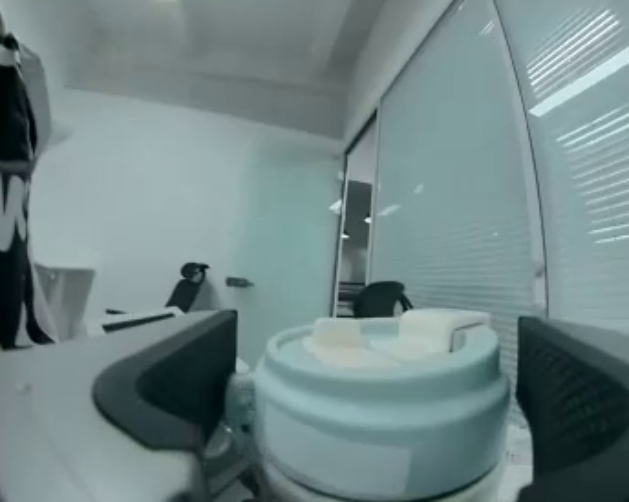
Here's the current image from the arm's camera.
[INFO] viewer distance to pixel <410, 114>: 1212 millimetres
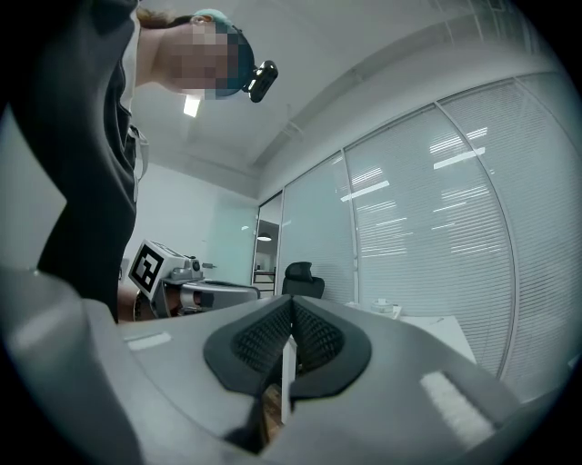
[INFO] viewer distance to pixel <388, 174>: 954 millimetres
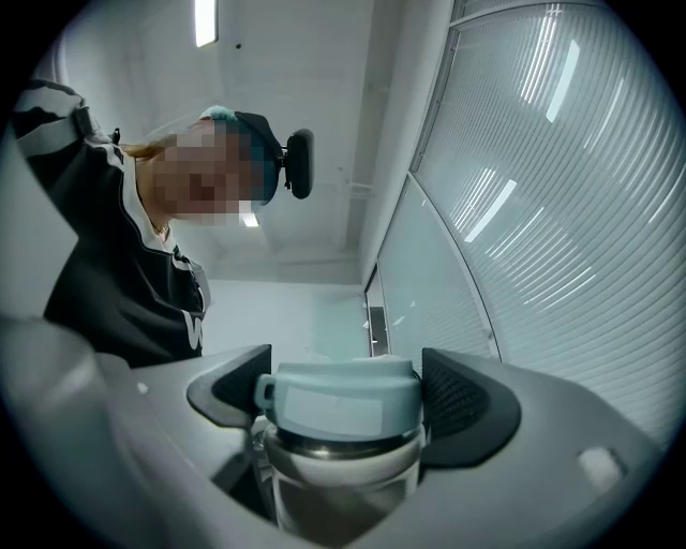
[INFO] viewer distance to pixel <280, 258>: 3040 millimetres
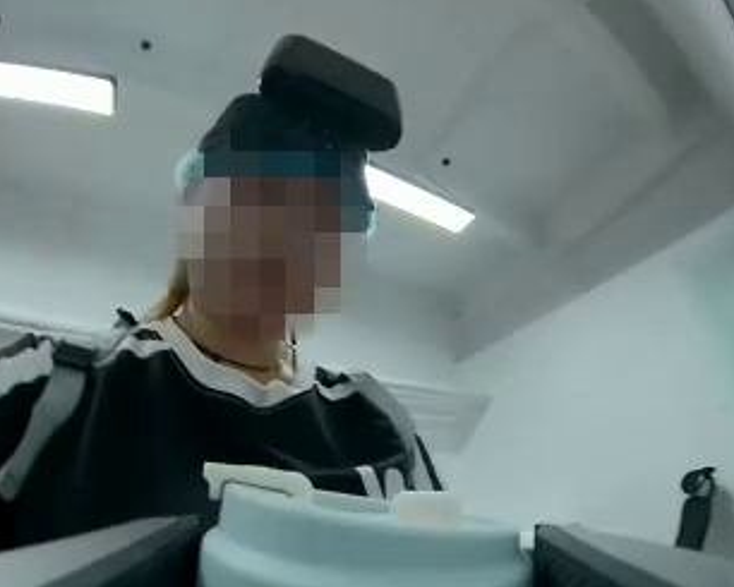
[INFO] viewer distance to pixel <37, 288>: 2294 millimetres
